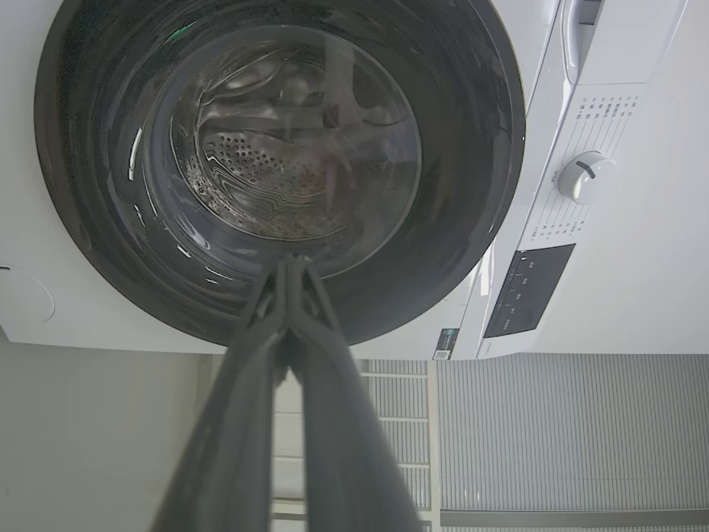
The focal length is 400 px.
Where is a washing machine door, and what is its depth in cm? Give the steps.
Position in the image: (103, 165)
Endpoints: (39, 155), (521, 155)
Apparent size = 521 - 39 = 482 px
Actual size ~ 49.4 cm
Distance = focal length * actual size / apparent size = 400 * 49.4 / 482 = 41.0 cm
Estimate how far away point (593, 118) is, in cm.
40.9
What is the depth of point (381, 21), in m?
0.348
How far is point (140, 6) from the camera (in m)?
0.342
